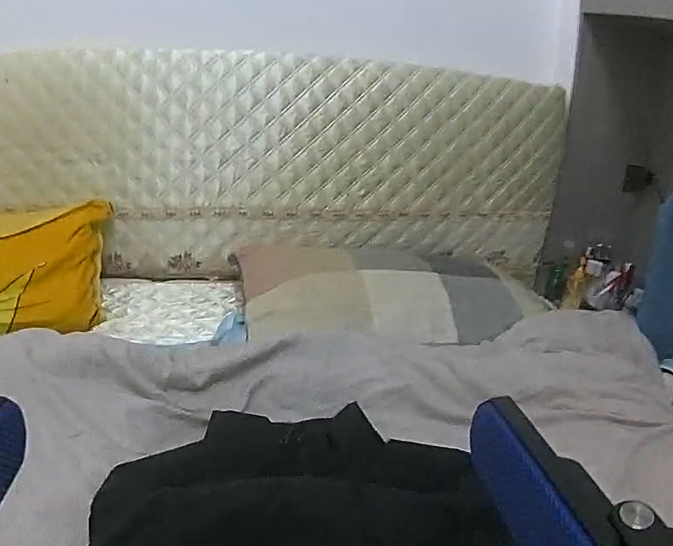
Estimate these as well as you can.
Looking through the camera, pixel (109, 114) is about 0.970m away.
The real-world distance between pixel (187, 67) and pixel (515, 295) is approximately 0.816m.
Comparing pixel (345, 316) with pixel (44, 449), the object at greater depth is pixel (345, 316).
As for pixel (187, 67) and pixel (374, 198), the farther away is pixel (374, 198).
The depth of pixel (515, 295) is 1.071m.
